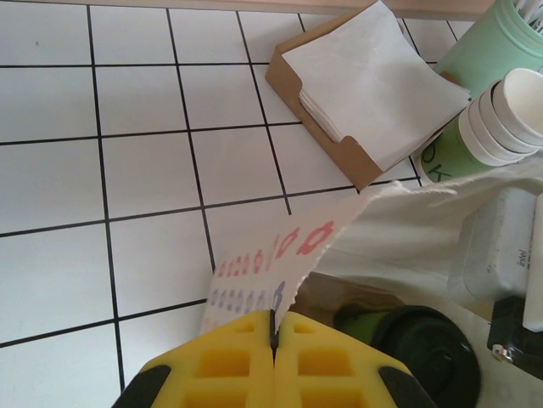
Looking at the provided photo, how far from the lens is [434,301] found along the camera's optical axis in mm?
281

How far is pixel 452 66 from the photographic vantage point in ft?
1.580

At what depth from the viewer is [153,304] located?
33.0 centimetres

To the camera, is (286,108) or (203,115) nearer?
(203,115)

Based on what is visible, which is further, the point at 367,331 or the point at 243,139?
the point at 243,139

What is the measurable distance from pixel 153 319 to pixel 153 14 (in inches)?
15.64

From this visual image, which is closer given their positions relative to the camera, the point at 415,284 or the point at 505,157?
the point at 415,284

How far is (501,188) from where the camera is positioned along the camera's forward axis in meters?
0.118

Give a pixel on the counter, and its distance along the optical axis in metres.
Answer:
(51, 102), 0.377 metres

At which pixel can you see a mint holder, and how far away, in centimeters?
(496,47), 41.9 centimeters

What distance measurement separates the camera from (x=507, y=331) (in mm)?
94

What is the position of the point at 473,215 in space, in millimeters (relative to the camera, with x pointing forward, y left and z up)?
(124, -76, -4)

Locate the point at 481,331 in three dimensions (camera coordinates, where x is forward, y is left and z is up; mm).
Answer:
(253, -161, -96)

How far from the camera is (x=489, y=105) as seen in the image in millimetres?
344

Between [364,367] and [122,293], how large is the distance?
314 mm

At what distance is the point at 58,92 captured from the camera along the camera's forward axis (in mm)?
383

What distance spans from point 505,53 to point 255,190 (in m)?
0.356

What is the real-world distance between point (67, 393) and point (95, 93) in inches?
12.41

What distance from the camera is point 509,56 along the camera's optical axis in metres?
0.415
